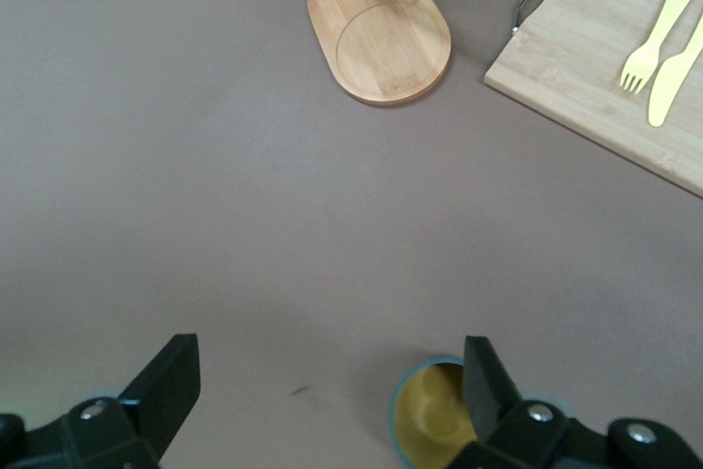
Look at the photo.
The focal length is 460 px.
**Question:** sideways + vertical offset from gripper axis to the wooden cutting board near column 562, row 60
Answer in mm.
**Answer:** The alignment correction needed for the wooden cutting board near column 562, row 60 in the tool frame is 214 mm to the right and 165 mm up.

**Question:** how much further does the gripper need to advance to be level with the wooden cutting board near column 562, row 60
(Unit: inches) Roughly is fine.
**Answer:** 12 in ahead.

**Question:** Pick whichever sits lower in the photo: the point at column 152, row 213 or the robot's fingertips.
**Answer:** In the photo, the robot's fingertips appear lower than the point at column 152, row 213.

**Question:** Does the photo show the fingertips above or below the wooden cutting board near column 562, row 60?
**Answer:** In the photo, the fingertips are below the wooden cutting board near column 562, row 60.

